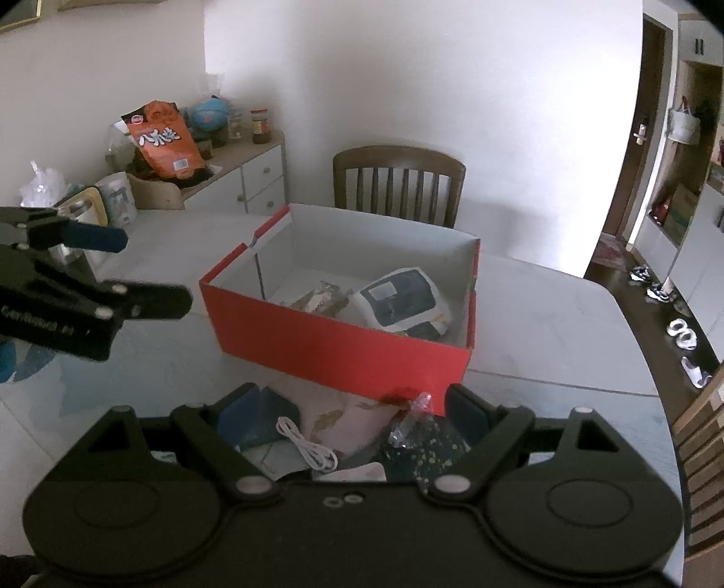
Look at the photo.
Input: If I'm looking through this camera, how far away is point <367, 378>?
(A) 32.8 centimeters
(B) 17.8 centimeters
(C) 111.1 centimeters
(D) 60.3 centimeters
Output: A
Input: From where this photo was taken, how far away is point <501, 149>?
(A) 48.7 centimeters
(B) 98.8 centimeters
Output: B
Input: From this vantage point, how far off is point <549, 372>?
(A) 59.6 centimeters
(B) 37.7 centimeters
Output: B
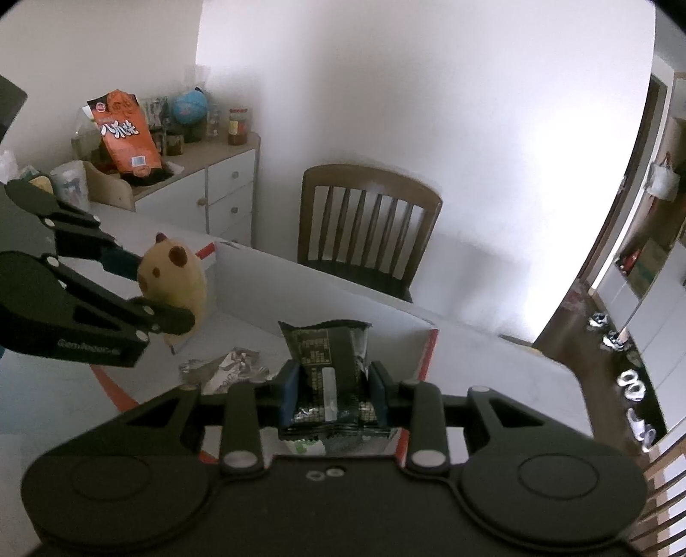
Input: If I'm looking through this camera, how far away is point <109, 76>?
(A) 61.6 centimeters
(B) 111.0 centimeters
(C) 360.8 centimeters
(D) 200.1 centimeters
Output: A
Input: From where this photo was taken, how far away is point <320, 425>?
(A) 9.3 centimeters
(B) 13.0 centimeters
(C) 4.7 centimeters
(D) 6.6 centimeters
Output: B
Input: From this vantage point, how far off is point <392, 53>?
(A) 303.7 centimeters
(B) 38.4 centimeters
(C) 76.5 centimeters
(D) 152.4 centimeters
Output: C
